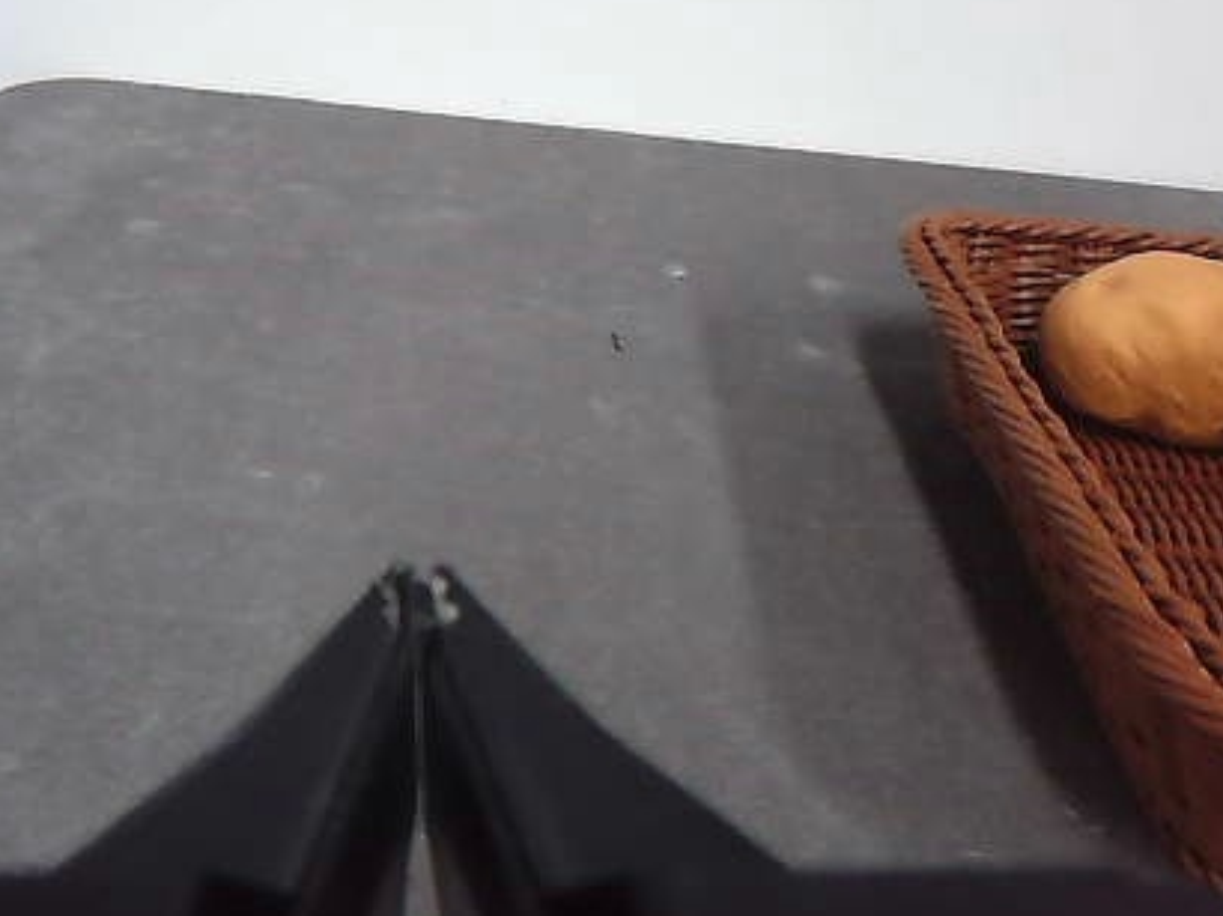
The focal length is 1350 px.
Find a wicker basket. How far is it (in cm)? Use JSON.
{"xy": [1221, 687], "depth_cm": 26.2}
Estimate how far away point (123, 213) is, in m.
0.604
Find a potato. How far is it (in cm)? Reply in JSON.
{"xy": [1188, 350], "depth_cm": 43.2}
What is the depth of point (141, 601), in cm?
36.0
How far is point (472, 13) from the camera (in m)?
0.736
